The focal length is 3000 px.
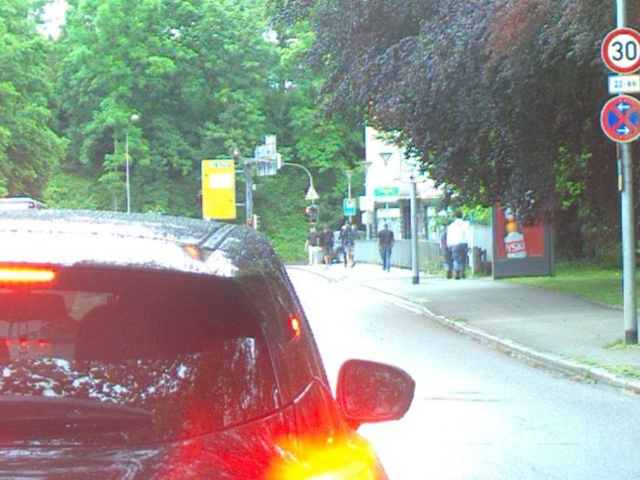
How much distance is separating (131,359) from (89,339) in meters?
0.08

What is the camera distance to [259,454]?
5.20 meters

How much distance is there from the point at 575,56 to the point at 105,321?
48.8 metres

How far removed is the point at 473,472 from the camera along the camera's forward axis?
2046 cm

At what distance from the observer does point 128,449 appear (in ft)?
16.8

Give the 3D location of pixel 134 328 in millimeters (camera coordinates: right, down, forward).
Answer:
(-321, 151, 5173)

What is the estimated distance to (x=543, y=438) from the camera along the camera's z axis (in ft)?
78.4

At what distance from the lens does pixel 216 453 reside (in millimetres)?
5135

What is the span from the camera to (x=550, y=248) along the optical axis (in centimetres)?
7467

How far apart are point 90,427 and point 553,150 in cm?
5215

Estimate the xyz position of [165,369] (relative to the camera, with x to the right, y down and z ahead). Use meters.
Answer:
(-0.28, 0.23, 5.46)

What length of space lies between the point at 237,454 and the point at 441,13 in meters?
58.6

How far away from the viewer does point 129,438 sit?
517 centimetres

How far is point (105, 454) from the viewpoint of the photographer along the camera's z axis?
513 cm

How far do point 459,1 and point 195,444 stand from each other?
53717 mm

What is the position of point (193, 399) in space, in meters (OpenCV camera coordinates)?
(-0.22, 0.27, 5.16)

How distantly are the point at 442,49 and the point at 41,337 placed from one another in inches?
2021

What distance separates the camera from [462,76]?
54373 millimetres
